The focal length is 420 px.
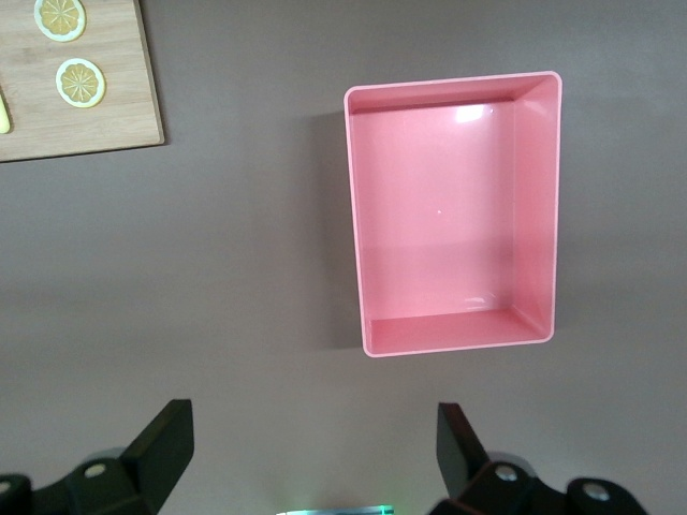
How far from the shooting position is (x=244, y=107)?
54.7cm

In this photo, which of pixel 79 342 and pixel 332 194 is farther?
pixel 79 342

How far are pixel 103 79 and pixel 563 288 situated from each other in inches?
27.10

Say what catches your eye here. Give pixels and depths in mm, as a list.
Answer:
- bin (537,205): 522 mm

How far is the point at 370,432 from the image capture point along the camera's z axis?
2.160 feet

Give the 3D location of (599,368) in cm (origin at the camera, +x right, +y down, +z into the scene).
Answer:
(39.3, 17.0, 63.9)

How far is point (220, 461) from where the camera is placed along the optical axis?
2.185 feet

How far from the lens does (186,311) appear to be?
0.61 m

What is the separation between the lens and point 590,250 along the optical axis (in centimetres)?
59.6

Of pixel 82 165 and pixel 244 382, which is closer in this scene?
pixel 82 165

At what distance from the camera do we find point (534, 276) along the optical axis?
1.785ft

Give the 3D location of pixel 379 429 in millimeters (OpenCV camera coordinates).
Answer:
(53, 271, 658)

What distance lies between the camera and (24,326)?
60.8 cm

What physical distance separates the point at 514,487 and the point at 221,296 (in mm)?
552

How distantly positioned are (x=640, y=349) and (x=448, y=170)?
412mm

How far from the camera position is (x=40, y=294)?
598 mm

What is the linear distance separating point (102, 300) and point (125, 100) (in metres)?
0.28
